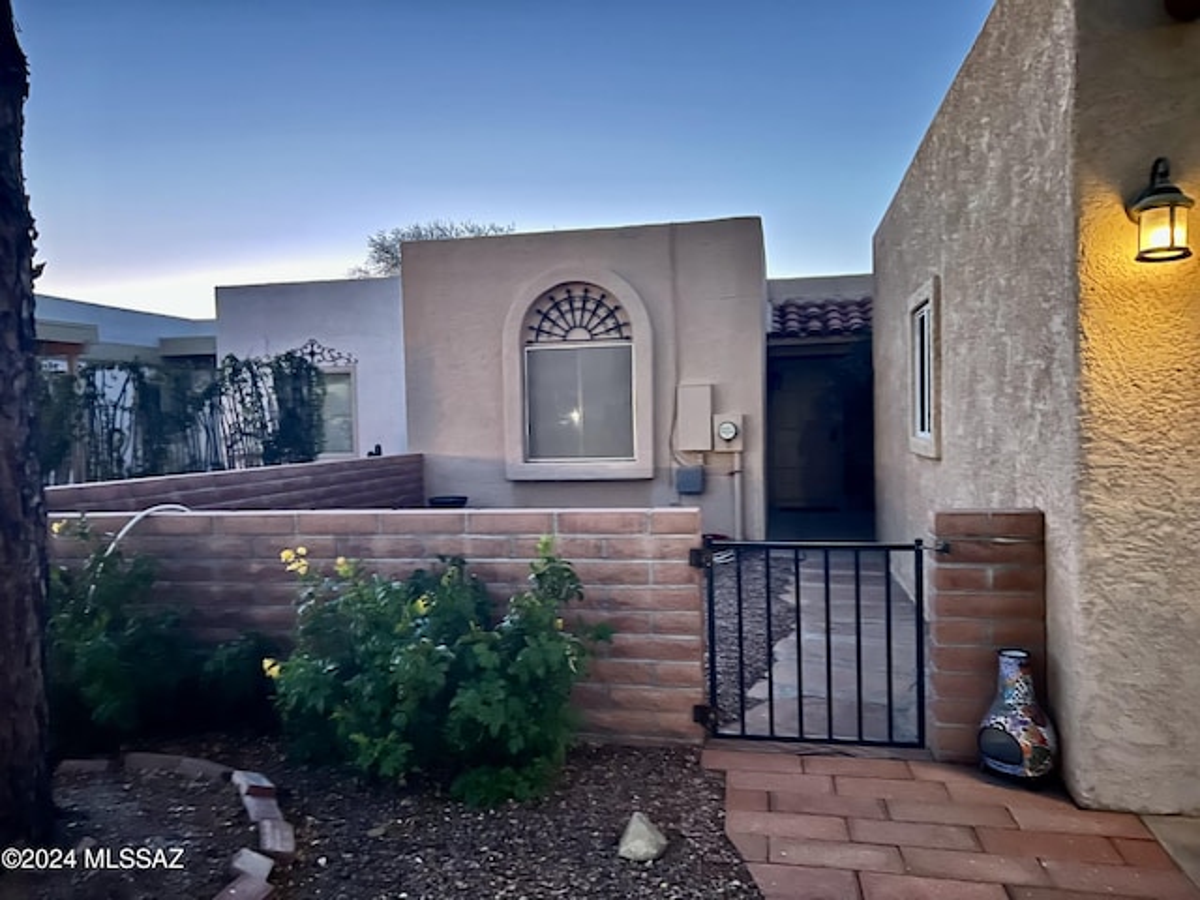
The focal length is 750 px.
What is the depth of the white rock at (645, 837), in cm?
272.7
